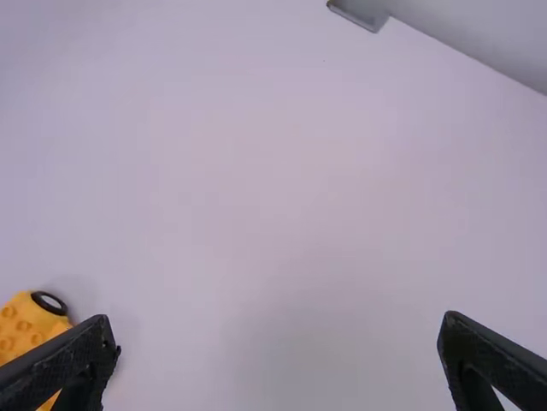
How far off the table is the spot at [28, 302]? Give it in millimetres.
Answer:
It's 29 millimeters up.
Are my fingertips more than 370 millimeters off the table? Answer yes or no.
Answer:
No.
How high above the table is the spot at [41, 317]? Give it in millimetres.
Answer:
Its height is 28 millimeters.
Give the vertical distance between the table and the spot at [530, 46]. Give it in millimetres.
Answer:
Its height is 16 millimeters.
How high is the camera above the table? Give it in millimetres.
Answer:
The camera is at 275 millimeters.
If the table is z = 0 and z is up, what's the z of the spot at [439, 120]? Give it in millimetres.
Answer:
It's 0 millimeters up.
